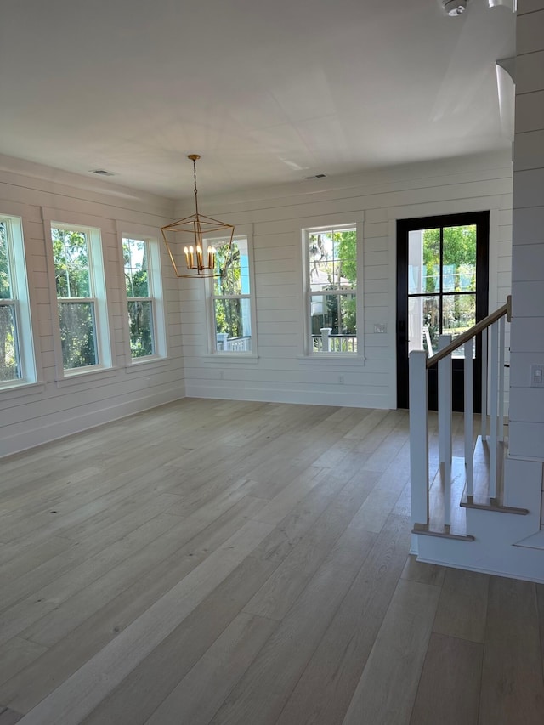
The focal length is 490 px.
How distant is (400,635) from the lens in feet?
6.58

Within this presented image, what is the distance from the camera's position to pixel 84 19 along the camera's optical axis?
250 cm

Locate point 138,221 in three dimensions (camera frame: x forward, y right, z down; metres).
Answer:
(6.35, -1.72, -1.82)

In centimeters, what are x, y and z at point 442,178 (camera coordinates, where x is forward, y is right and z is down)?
(551, 191, -206)

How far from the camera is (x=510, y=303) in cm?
233

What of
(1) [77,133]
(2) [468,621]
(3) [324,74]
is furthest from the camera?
(1) [77,133]

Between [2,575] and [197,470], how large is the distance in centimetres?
173

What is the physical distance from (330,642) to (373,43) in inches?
123

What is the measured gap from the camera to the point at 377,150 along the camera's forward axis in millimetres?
4953

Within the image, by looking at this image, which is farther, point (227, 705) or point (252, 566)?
point (252, 566)

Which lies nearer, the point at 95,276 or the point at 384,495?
the point at 384,495

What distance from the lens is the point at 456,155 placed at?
5.30 meters

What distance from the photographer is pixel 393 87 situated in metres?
3.46

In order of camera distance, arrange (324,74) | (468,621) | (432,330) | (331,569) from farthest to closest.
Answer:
(432,330)
(324,74)
(331,569)
(468,621)

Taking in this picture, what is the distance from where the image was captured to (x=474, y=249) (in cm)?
552

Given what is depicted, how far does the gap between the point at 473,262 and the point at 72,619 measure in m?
5.13

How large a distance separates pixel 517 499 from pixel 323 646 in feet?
3.72

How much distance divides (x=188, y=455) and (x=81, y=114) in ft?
9.57

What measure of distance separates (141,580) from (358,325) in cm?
430

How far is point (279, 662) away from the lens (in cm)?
189

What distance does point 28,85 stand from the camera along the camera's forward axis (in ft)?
10.5

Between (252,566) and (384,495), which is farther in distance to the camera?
(384,495)

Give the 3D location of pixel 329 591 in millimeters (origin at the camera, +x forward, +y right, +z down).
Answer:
(2328, 272, 1087)
